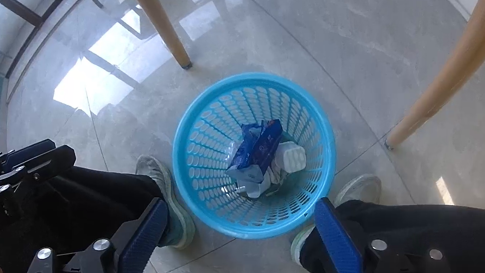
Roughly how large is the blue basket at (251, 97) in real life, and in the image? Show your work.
Real span ≈ 26.6 cm
Edge pixels: (172, 155), (335, 155)
Span in pixels = 335 - 172 = 163 px
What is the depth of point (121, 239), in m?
0.08
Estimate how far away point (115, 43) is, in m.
0.82
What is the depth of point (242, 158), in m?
0.46
